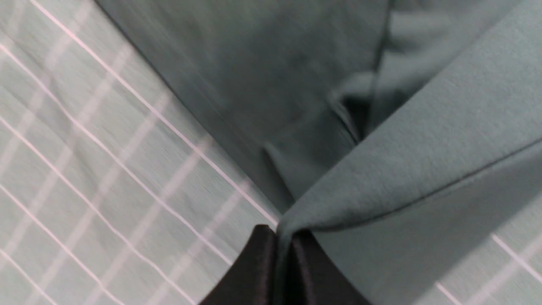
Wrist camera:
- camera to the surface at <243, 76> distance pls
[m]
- 0.261 metres
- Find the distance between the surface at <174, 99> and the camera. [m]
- 0.275 metres
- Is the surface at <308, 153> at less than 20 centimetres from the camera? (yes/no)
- no
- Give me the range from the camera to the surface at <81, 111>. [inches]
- 11.4 inches
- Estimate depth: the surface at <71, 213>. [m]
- 0.310 metres
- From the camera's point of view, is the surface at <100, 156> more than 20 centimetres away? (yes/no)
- yes
